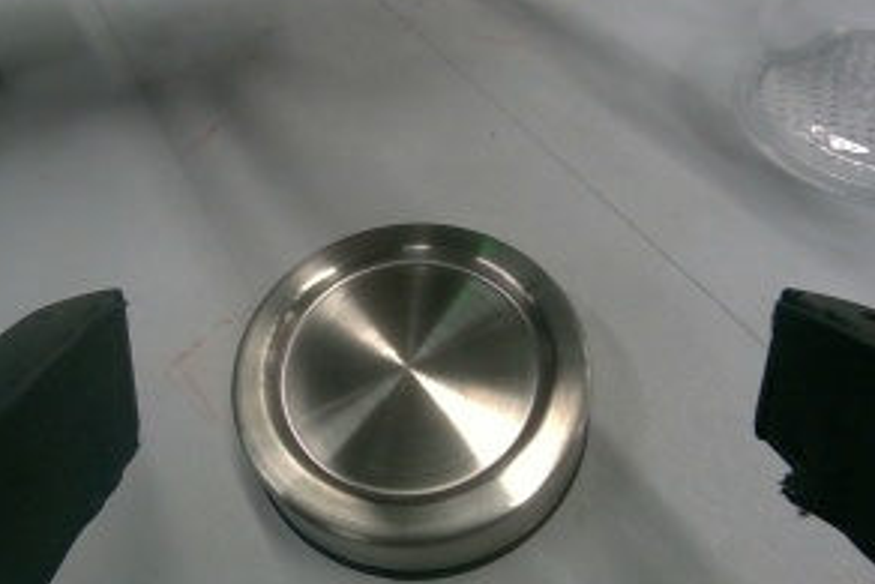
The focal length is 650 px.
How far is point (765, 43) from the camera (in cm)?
20.0
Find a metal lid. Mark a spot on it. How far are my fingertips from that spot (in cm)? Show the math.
Where the fingertips would meet: at (437, 312), depth: about 11.2 cm
Metal lid: at (412, 387), depth: about 12.8 cm
Forward = object depth - fingertip depth = 12.8 - 11.2 = 1.6 cm
Right of the fingertips: about -0.4 cm
Down from the fingertips: about 1.6 cm
Total distance = sqrt(forward^2 + right^2 + down^2) = sqrt(1.6^2 + (-0.4)^2 + 1.6^2) = 2.3 cm
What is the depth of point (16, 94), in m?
0.236
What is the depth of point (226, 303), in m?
0.169
